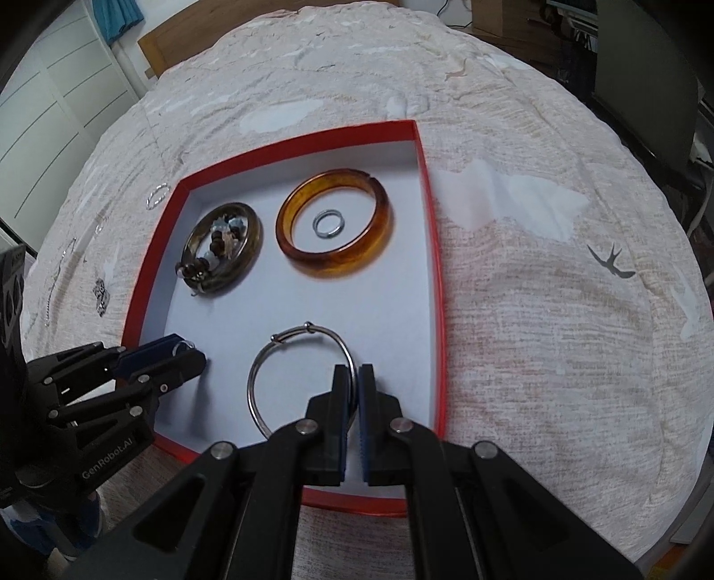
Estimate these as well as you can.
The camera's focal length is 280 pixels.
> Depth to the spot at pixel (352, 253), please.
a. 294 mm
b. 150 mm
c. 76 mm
b.
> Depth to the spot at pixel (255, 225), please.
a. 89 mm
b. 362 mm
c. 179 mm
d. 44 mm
c.
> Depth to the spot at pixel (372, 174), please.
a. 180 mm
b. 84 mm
a.
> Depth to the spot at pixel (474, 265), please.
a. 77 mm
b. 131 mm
b.
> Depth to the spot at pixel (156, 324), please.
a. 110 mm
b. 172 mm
b.
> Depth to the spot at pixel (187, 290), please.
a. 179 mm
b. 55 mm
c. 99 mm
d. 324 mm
a.
